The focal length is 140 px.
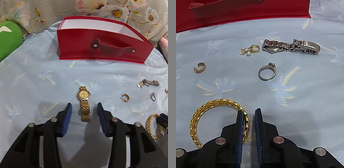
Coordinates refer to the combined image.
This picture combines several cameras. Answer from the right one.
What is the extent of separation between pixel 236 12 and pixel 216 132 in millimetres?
223

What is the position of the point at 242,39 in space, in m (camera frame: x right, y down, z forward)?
(-0.027, -0.072, 0.209)

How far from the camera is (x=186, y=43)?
0.232m

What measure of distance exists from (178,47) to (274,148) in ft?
0.841

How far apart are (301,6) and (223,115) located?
0.769 ft

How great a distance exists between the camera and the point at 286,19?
23.4cm

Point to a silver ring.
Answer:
(266, 71)

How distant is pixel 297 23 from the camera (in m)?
0.222

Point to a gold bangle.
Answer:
(204, 115)

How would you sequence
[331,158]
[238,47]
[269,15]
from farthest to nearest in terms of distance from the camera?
[269,15]
[238,47]
[331,158]

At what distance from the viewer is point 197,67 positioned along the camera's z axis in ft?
0.604

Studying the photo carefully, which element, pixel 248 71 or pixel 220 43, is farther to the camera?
pixel 220 43

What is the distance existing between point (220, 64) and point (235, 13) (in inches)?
5.07

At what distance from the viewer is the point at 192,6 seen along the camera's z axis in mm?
203

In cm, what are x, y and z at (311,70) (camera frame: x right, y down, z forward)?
(6.2, -1.6, 15.6)

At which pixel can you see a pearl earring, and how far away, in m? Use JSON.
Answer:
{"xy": [248, 49], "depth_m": 0.191}

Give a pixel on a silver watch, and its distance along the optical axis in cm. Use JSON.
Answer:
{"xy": [290, 46], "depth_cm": 18.2}

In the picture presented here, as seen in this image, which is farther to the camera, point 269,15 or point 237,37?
point 269,15

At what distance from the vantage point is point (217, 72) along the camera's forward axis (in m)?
0.172

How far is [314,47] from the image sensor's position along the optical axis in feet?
0.548

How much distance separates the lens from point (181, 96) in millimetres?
154
